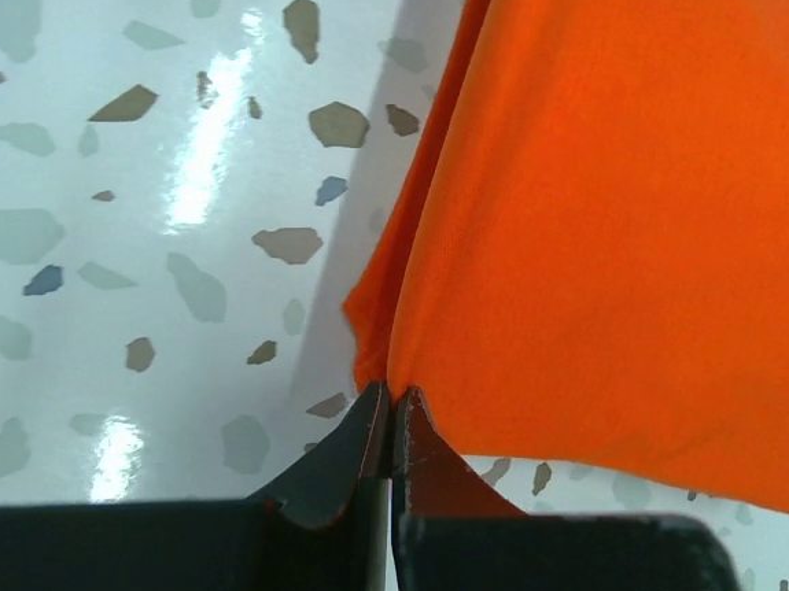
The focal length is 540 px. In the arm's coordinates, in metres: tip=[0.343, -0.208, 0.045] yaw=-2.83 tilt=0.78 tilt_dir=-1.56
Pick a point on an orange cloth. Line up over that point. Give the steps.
Orange cloth: pixel (609, 280)
Where the gripper would land: (371, 370)
Error right in the image ≈ 0.087 m
Error up in the image ≈ 0.029 m
Image right, in the arm's axes = (cos(yaw), sin(yaw)) = (cos(-2.83), sin(-2.83)) = (-0.952, -0.307)
Image up, in the arm's axes = (-sin(yaw), cos(yaw)) = (0.307, -0.952)
Move = error right × image right + error up × image up = 0.087 × (-0.952, -0.307) + 0.029 × (0.307, -0.952) = (-0.074, -0.054) m
New position = tip + move = (0.343, -0.208) + (-0.074, -0.054) = (0.269, -0.262) m
Distance to move = √((-0.074)² + (-0.054)²) = 0.092 m
Lined up before the move (within 0.02 m)? 0.092 ≥ 0.02, so no
